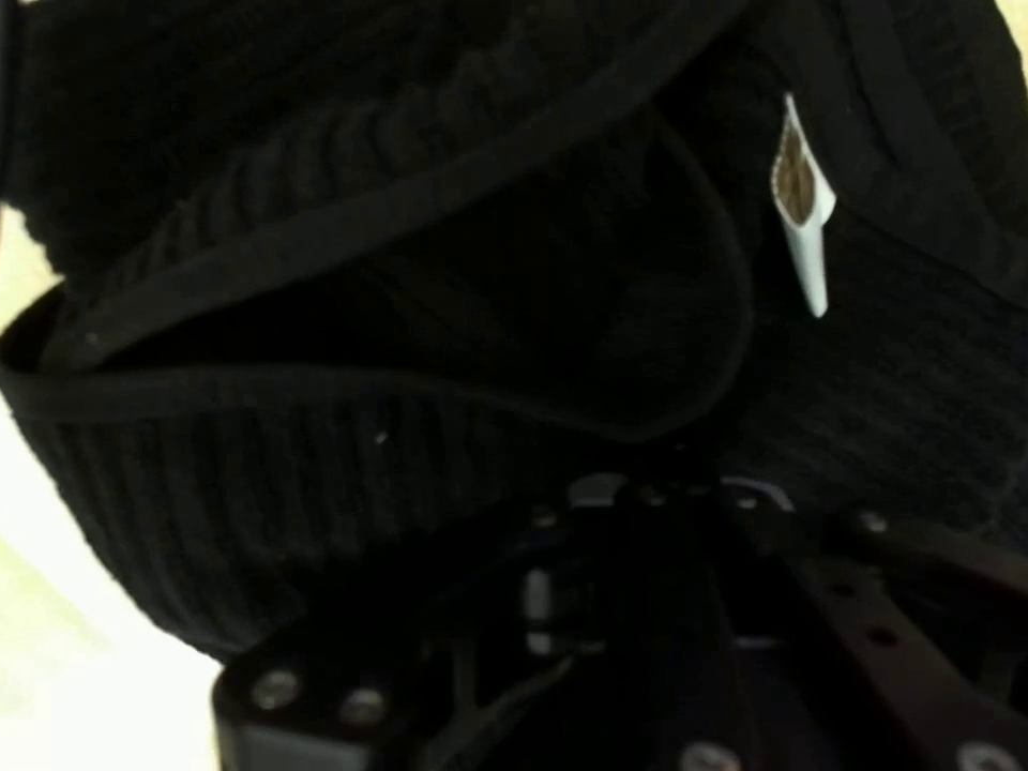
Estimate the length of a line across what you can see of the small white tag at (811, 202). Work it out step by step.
True size ≈ 1.1 cm
Endpoints: (779, 213), (834, 195)
Apparent size = √((834 - 779)² + (213 - 195)²) = 58 px
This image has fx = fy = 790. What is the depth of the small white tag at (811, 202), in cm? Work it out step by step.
Depth = focal length · true size / apparent size = 790 · 1.1 / 58 = 15.0 cm
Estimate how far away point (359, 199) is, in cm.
11.9
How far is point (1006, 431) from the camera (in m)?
0.151
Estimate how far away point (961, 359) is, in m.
0.153
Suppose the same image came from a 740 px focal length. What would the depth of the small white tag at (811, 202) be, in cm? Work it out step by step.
Depth = focal length · true size / apparent size = 740 · 1.1 / 58 = 14.0 cm
